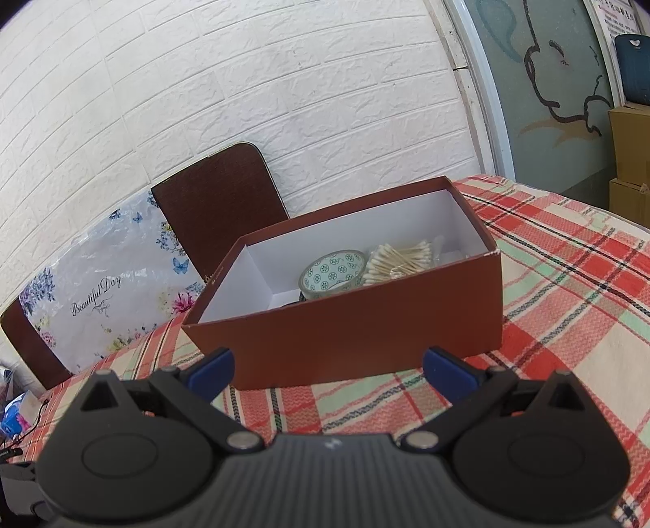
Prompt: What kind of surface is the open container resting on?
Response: A red plaid cloth

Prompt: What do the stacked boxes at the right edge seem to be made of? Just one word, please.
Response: Cardboard

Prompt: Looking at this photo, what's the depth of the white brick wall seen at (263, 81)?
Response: Approximately 448 millimeters.

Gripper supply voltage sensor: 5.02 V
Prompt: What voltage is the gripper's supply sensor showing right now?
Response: 5.02 V

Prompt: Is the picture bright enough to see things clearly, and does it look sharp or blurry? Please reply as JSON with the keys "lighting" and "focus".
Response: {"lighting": "bright", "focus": "sharp"}

